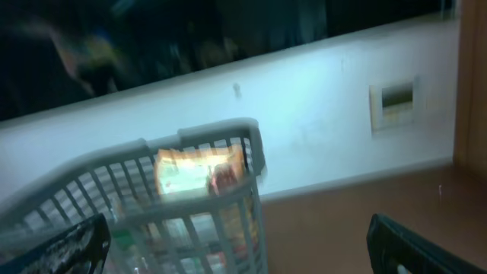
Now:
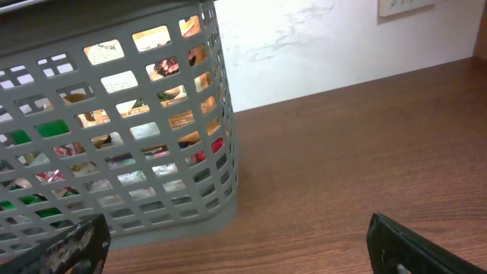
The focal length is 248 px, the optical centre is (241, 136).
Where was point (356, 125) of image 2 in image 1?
[358, 224]
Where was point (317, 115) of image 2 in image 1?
[326, 209]
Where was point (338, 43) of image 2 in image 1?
[341, 147]
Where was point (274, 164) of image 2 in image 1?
[293, 257]
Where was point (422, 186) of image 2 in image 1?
out of view
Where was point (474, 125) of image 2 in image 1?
[449, 234]
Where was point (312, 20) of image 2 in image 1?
[319, 131]
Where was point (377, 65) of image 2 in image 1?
[374, 163]
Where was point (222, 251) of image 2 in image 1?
out of view
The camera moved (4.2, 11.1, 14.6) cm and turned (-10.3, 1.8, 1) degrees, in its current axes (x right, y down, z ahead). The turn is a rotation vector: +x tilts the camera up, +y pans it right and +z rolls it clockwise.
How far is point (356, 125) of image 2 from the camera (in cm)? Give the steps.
In image 1: (358, 224)
Lens distortion: small
With the camera's turn undone = (358, 224) rotated by (10.3, -1.8, -1) degrees = (345, 174)
Disparity in y = 174 - 125 = 49 px
Pixels from centre = 174 - 136 = 38 px
Depth = (focal length * move down - pixels from centre * move ahead) / disparity = (248 * 11.1 - 38 * 14.6) / 49 = (2752.8 - 554.8) / 49 = 2198 / 49 = 44.9 cm
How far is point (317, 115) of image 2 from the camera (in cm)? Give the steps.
In image 1: (326, 209)
Lens distortion: small
With the camera's turn undone = (326, 209) rotated by (10.3, -1.8, -1) degrees = (315, 161)
Disparity in y = 161 - 115 = 46 px
Pixels from centre = 161 - 136 = 25 px
Depth = (focal length * move down - pixels from centre * move ahead) / disparity = (248 * 11.1 - 25 * 14.6) / 46 = (2752.8 - 365) / 46 = 2387.8 / 46 = 51.9 cm
